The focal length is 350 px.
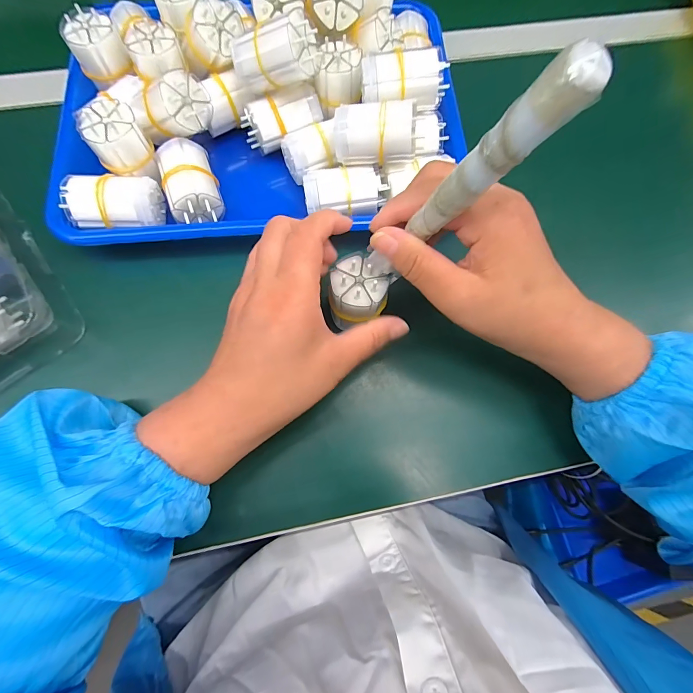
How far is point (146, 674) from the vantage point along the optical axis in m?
0.30

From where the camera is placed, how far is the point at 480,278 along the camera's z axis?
182 mm

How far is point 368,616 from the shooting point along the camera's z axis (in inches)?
9.20

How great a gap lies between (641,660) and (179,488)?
255mm

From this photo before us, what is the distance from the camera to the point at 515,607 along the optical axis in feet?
0.63

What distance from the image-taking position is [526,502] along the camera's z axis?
554mm

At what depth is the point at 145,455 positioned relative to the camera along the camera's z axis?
0.18 m

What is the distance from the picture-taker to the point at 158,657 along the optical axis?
0.31 meters

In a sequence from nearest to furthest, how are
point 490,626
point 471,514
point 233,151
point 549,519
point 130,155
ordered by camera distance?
point 490,626, point 130,155, point 233,151, point 471,514, point 549,519

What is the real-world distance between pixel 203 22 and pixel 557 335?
33.2 cm

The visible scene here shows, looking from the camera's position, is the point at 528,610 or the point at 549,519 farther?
the point at 549,519

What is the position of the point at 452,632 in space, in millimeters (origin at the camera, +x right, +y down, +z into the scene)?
(62, 168, 207)

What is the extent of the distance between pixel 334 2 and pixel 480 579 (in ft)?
1.36

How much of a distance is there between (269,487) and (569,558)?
47.5 centimetres

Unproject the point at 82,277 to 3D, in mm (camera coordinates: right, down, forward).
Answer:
(-210, -55, 281)

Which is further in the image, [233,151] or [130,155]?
[233,151]

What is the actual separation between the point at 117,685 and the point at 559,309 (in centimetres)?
44.3

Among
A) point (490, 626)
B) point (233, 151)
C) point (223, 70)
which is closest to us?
point (490, 626)

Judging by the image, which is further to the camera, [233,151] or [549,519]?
[549,519]

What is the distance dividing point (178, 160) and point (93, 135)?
0.05 m

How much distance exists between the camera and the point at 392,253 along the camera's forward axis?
0.651 feet

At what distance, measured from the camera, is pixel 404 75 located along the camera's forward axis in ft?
0.84

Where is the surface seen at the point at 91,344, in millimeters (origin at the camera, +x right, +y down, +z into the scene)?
(-197, -1, 272)
